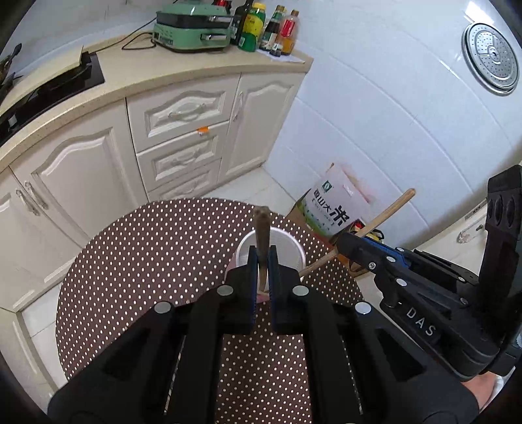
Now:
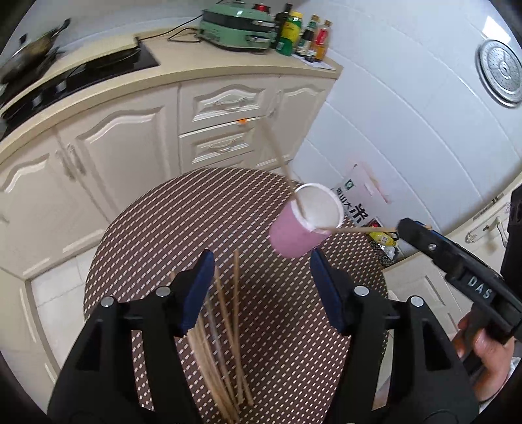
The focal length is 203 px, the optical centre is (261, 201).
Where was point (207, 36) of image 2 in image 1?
[161, 40]
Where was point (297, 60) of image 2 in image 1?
[262, 56]
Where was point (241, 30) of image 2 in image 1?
[195, 29]
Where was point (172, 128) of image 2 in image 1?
[127, 147]
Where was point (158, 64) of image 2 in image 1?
[104, 80]
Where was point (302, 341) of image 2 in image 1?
[273, 388]
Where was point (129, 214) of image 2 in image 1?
[78, 265]
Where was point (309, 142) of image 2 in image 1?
[282, 142]
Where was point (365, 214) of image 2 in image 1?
[346, 216]
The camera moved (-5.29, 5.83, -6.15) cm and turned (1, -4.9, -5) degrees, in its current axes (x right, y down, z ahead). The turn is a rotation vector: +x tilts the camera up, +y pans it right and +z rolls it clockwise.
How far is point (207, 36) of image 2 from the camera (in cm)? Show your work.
Match in image 1: (161, 40)
Lens distortion: too large to triangulate
Depth by eye ≈ 59.7 cm
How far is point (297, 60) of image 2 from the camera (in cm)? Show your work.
Match in image 1: (262, 56)
Lens distortion: too large to triangulate
Depth by eye ≈ 73.8 cm
